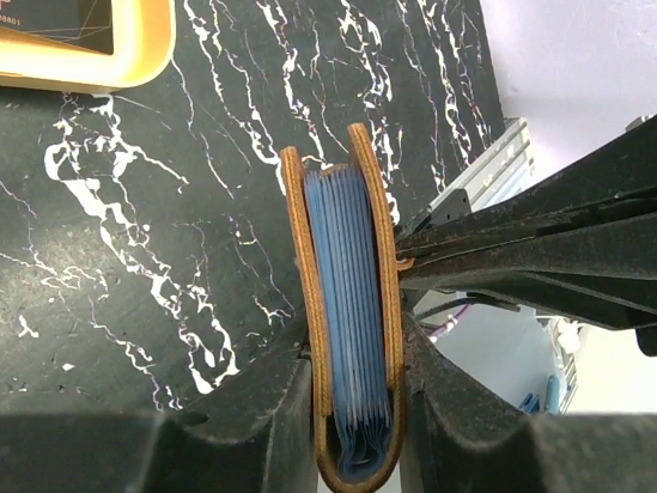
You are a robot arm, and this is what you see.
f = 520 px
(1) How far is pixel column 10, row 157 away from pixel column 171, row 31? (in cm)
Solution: about 11.4 cm
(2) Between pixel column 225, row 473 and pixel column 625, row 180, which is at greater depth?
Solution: pixel column 625, row 180
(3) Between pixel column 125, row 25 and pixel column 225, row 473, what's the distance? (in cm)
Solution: about 34.5 cm
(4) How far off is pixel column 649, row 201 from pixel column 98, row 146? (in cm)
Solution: about 31.0 cm
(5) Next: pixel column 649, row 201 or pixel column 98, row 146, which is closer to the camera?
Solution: pixel column 649, row 201
